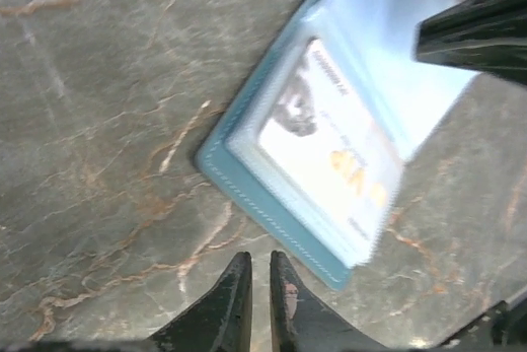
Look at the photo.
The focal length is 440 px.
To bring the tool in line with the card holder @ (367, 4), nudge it right.
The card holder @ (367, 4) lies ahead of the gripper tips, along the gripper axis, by 11 centimetres.
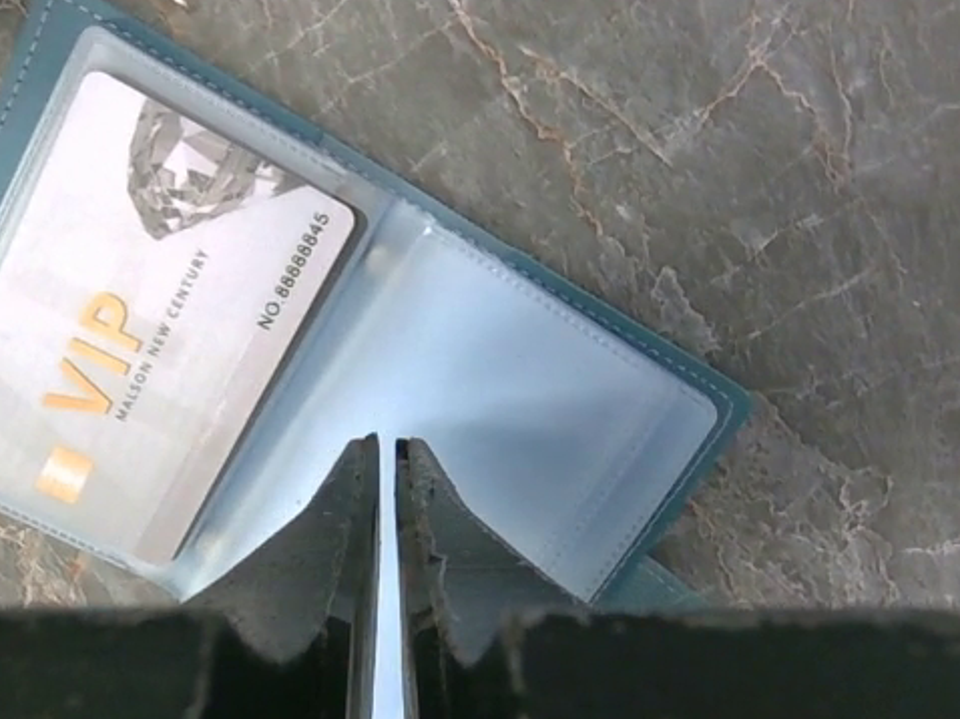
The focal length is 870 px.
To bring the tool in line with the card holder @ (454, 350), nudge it right.
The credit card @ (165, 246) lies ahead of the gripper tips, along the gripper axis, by 4 centimetres.
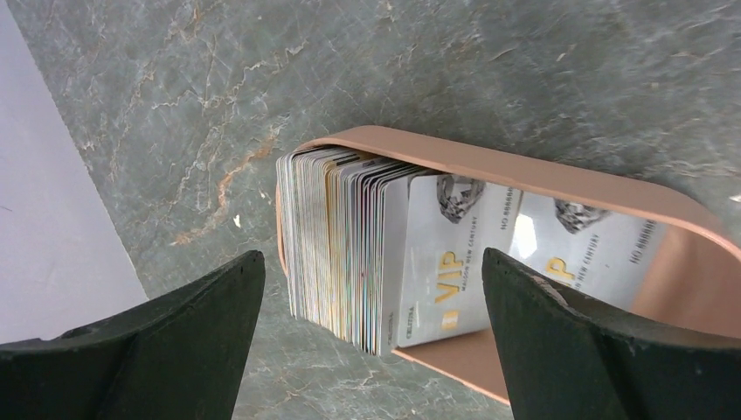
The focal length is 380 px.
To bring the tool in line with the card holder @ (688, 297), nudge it right.
